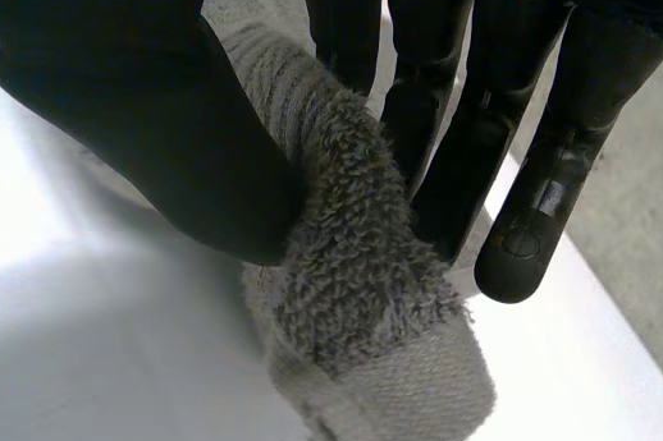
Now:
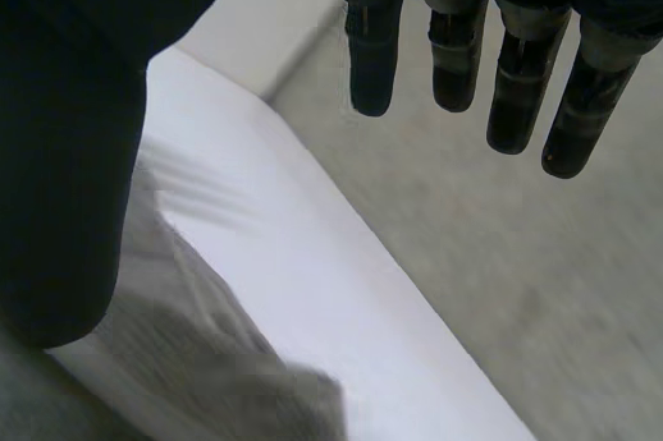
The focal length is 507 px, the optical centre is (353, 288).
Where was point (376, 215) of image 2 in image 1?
out of view
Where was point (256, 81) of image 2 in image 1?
out of view
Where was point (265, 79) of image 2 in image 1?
out of view
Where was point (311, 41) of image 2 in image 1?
out of view
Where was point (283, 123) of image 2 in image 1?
out of view
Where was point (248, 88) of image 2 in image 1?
out of view
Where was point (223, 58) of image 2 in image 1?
out of view
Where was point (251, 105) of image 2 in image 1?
out of view
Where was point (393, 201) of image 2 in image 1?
out of view
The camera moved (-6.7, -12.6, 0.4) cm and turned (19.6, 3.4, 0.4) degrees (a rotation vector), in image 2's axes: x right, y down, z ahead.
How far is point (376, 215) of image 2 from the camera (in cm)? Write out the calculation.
Match in image 1: out of view, so can't triangulate
Estimated depth: about 78.3 cm
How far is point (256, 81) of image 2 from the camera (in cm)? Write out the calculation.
Match in image 1: out of view, so can't triangulate
Estimated depth: about 87.7 cm
